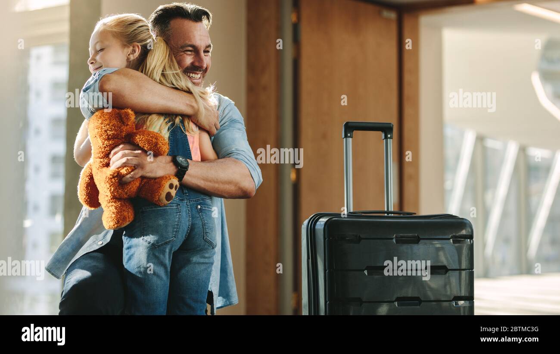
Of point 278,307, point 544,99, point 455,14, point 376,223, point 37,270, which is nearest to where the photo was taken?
point 376,223

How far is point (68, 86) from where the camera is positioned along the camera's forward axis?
257 cm

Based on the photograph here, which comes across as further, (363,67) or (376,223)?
(363,67)

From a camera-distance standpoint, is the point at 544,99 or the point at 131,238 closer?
the point at 131,238

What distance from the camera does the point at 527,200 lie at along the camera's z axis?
26.2 ft

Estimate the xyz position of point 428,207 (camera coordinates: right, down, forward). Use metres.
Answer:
(1.01, 0.21, 4.09)

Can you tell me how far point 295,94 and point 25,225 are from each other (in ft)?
5.34

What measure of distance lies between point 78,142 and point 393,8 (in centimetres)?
245

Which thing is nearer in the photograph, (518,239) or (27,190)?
(27,190)

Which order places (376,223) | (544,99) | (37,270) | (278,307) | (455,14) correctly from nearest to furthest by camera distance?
(376,223), (37,270), (278,307), (455,14), (544,99)

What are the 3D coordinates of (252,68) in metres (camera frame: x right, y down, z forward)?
(-0.15, -0.61, 3.37)

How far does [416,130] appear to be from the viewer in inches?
154

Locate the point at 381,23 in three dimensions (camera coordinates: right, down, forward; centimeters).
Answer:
(64, -97, 376)

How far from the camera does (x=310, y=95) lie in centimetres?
342

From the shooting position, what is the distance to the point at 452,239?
165 centimetres

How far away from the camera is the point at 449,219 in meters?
1.66

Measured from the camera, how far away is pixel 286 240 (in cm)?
336

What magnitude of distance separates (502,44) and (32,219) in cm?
466

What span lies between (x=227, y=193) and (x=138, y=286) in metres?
0.42

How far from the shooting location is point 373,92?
370cm

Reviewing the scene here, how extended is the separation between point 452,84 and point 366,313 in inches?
204

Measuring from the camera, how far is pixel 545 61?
6859 mm

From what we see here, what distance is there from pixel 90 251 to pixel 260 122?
1678 millimetres
